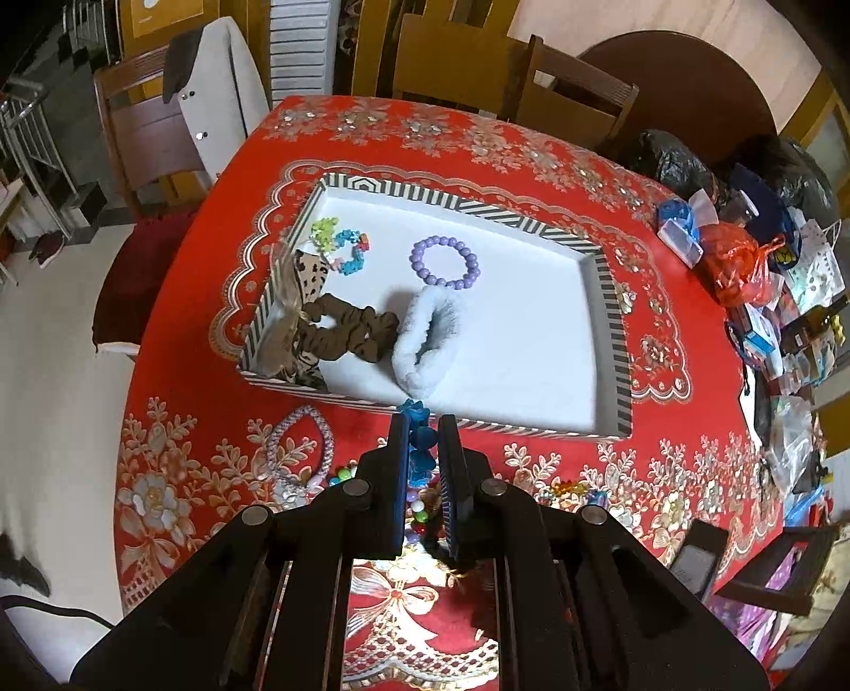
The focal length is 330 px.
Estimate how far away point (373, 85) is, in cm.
78.4
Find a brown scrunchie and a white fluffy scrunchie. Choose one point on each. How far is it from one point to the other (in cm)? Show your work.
Brown scrunchie: at (364, 332), depth: about 24.9 cm
White fluffy scrunchie: at (432, 325), depth: about 24.6 cm
Difference in the image plane: about 5.2 cm
Depth difference = 24.9 - 24.6 = 0.3 cm
Total distance = sqrt(difference in the image plane^2 + depth difference^2) = sqrt(5.2^2 + 0.3^2) = 5.2 cm
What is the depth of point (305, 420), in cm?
23.5
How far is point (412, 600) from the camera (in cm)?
19.3
